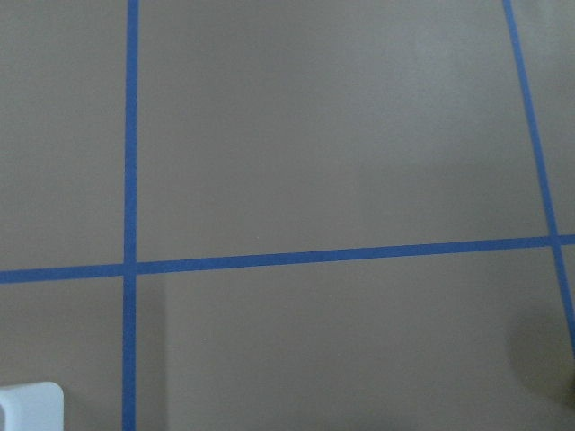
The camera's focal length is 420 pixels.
Operator: Let me know the depth of point (80, 196).
Robot: 37.7 cm
Operator: Not the pixel distance, the real one: how far is point (195, 230) from point (204, 91)?
Robot: 14.4 cm
Operator: Work out how far point (289, 94) is from point (8, 355).
Robot: 34.5 cm
